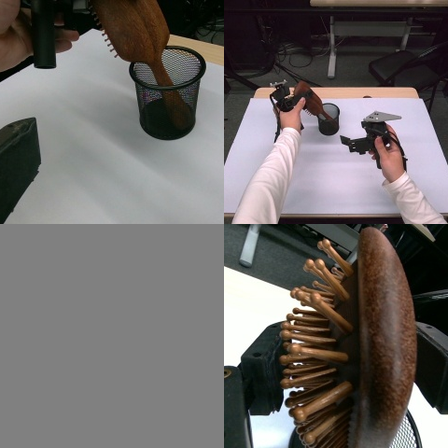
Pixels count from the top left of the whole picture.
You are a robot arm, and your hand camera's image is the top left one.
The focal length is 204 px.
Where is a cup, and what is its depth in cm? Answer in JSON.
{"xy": [166, 93], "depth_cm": 22.4}
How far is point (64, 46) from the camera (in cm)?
27.1
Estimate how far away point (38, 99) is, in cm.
40.2
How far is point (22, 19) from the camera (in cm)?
22.8
